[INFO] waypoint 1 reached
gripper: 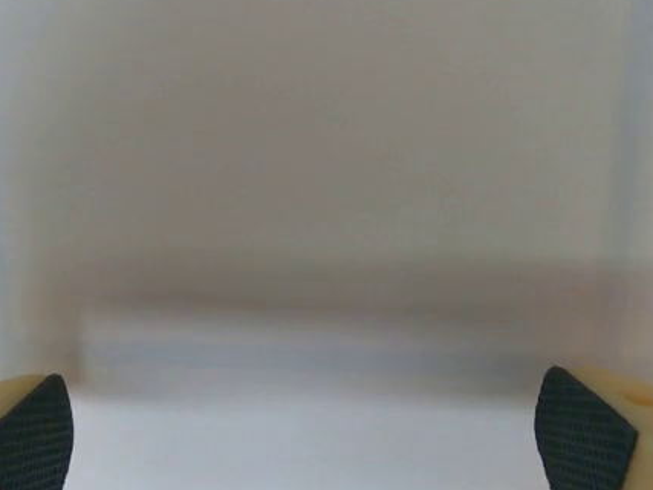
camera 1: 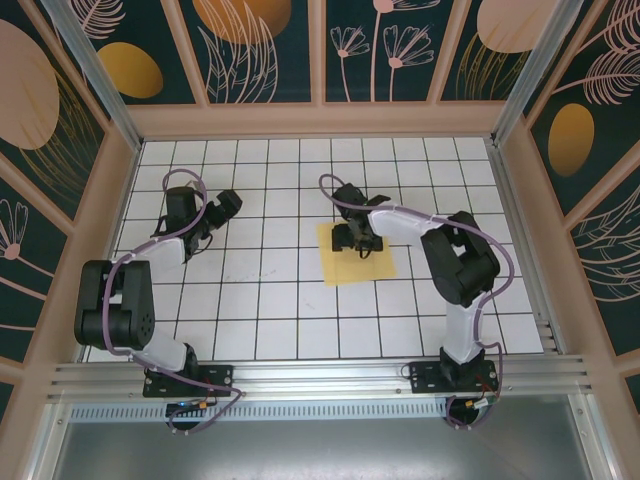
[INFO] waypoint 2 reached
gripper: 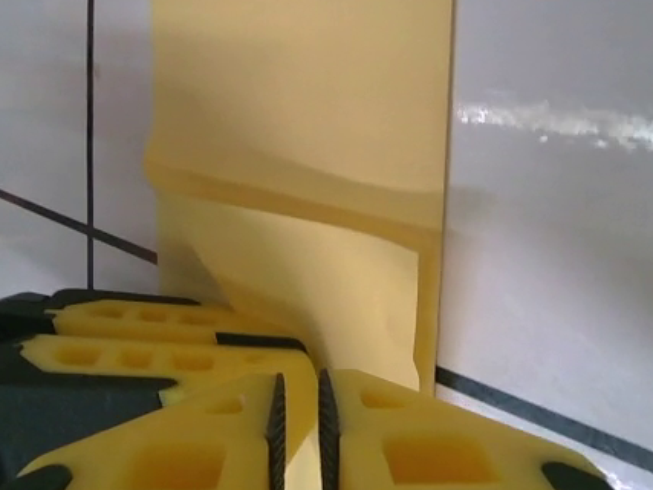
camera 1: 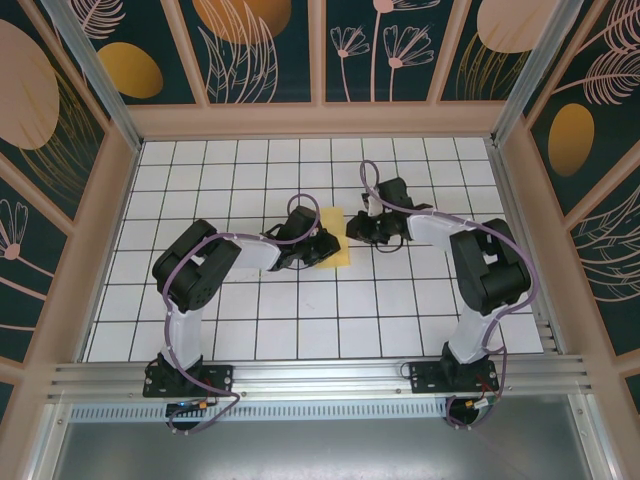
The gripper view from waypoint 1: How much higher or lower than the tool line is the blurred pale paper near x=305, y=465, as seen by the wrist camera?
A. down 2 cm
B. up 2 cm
A
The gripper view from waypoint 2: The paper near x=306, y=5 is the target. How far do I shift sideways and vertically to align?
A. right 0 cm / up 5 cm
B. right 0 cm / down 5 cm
A
